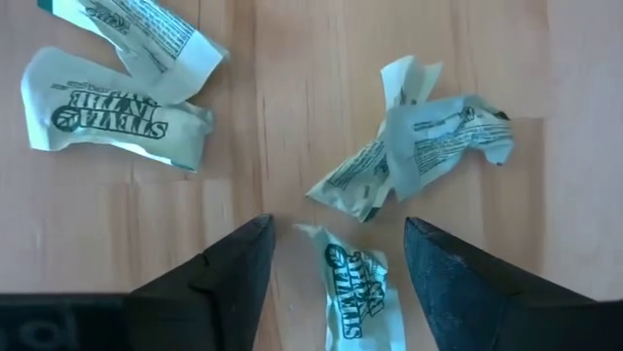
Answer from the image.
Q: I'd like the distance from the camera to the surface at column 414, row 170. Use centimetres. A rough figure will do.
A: Somewhere near 11 cm.
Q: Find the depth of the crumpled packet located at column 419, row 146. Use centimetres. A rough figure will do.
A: That's 11 cm.
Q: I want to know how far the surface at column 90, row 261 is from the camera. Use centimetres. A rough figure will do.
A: Approximately 10 cm.
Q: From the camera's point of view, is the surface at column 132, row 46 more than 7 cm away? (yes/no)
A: Yes
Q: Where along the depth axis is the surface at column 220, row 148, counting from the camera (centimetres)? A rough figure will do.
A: Maybe 11 cm.
